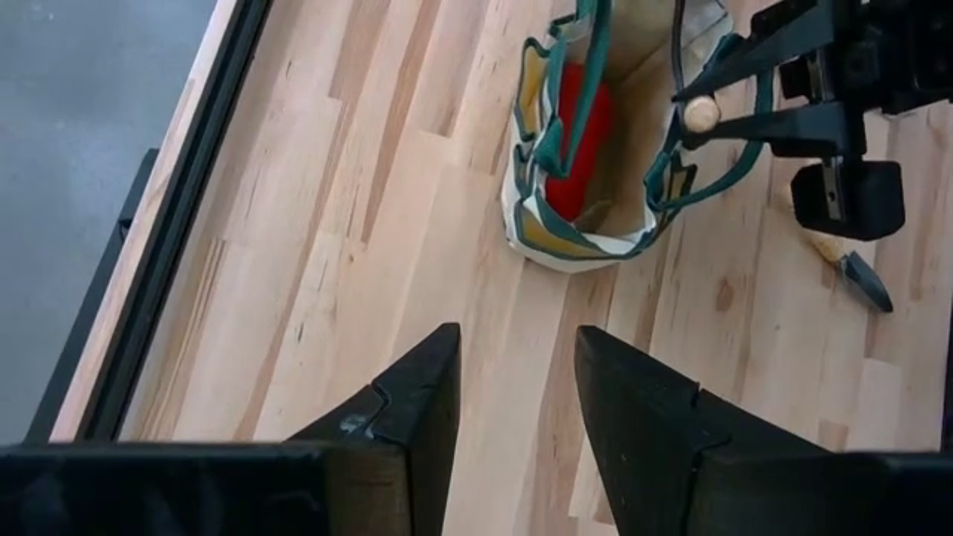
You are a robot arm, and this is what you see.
1. For lining up with the bag @ [627, 72], which lateral direction is correct for the gripper?
Right
2. In the displayed image, does the bag @ [627, 72] lie down or up relative to the red cloth @ [563, 192]?
Up
3. Would a rightward motion of the gripper carry it toward the red cloth @ [563, 192]? Write 1 for yes and 0 for no.
1
